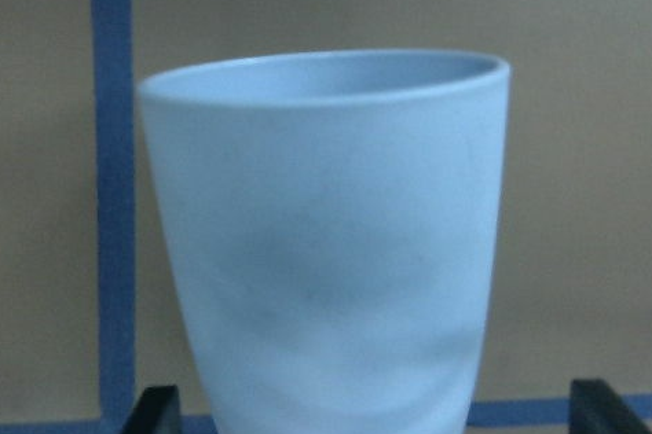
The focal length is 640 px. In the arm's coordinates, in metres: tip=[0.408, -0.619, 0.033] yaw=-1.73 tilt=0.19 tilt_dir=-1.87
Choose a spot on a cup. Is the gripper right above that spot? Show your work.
Cup: pixel (328, 180)
Where the gripper would land: (370, 398)
Gap right in the image ≈ -0.015 m
Gap up in the image ≈ 0.059 m
Image right, in the arm's axes = (cos(yaw), sin(yaw)) = (cos(-1.73), sin(-1.73)) = (-0.159, -0.987)
Image up, in the arm's axes = (-sin(yaw), cos(yaw)) = (0.987, -0.159)
Move = gap right * image right + gap up * image up = -0.015 * (-0.159, -0.987) + 0.059 * (0.987, -0.159) = (0.061, 0.005) m
New position = tip + move = (0.408, -0.619) + (0.061, 0.005) = (0.469, -0.614) m
Distance to move = sqrt(0.061^2 + 0.005^2) = 0.061 m
Lined up (within 0.02 m)? 0.061 >= 0.02, so no
